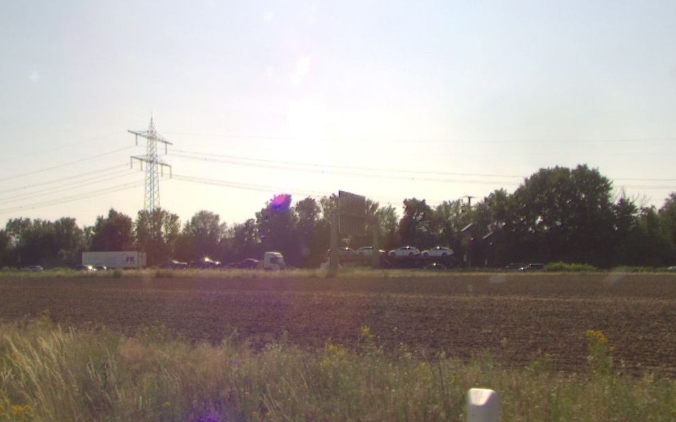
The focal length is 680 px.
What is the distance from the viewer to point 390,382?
614 centimetres

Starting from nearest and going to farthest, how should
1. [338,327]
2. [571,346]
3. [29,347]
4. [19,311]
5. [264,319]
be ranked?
[29,347] → [571,346] → [338,327] → [264,319] → [19,311]

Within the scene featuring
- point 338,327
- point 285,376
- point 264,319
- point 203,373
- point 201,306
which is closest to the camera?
point 285,376

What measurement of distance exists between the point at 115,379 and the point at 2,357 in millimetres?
2487

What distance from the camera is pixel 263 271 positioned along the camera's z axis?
254ft

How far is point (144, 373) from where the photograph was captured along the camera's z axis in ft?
23.5

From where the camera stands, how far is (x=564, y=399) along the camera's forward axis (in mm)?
5652

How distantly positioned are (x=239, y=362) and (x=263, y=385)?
1.27 metres

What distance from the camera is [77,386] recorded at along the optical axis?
6.39 m

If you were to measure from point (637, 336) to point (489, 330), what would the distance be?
2.36 metres

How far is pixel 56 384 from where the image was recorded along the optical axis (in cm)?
574

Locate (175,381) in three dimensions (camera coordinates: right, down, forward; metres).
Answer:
(-1.68, 1.70, 6.73)

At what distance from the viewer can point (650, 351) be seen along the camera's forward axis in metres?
10.1

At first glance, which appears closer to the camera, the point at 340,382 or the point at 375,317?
the point at 340,382

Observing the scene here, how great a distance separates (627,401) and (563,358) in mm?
4589

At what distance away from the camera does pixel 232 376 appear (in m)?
6.42

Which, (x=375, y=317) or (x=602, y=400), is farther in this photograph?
(x=375, y=317)

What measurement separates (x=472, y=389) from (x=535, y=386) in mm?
526

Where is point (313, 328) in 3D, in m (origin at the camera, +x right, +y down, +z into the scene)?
(-0.49, 2.15, 12.72)

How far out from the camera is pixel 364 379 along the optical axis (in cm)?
616

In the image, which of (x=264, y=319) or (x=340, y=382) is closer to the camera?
(x=340, y=382)

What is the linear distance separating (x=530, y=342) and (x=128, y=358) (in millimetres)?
6562

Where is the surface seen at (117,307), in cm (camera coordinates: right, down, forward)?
(-619, 258, 1817)
